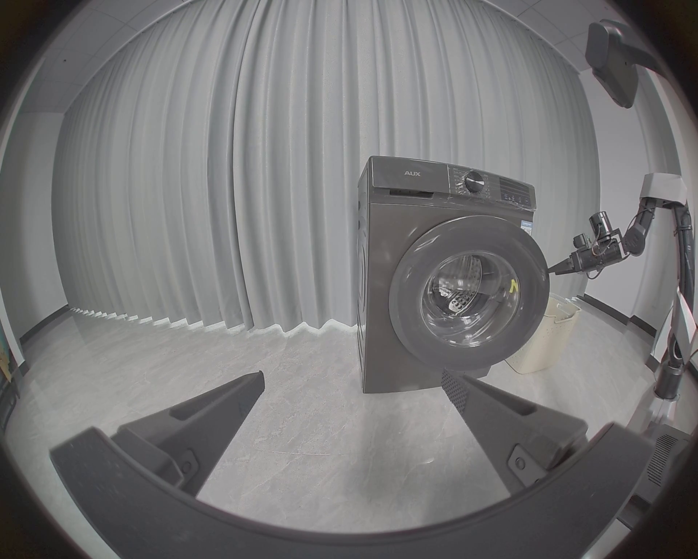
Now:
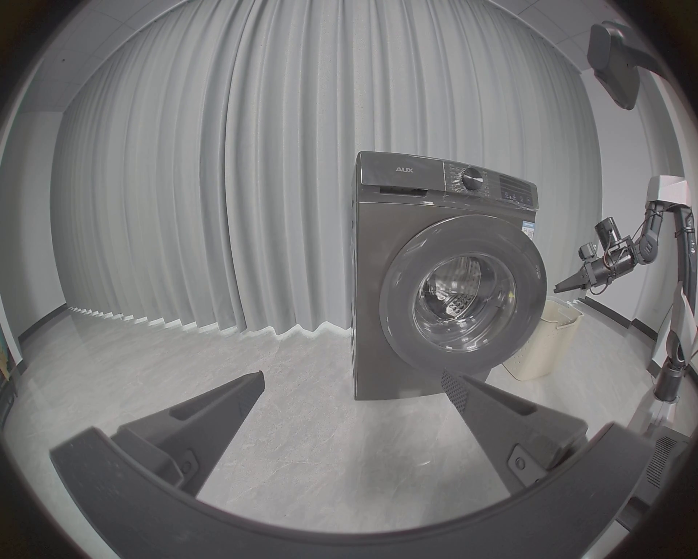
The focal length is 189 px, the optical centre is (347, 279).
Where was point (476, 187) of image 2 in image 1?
[478, 189]
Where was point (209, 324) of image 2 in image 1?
[216, 323]
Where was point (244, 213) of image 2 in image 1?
[252, 213]
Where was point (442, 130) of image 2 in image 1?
[444, 132]
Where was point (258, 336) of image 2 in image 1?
[265, 334]
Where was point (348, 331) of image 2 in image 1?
[354, 328]
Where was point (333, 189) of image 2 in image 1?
[339, 190]
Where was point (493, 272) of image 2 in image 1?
[498, 270]
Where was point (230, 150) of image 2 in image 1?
[238, 151]
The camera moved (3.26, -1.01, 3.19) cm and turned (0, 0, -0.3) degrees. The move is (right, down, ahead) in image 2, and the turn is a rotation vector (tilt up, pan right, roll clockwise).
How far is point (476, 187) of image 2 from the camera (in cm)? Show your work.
Same point in image 1: (478, 189)
Lens distortion: too large to triangulate
Estimated depth ~ 39.4 cm
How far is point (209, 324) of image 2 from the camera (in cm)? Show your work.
Same point in image 1: (216, 323)
Lens distortion: too large to triangulate
Estimated depth ~ 109.3 cm
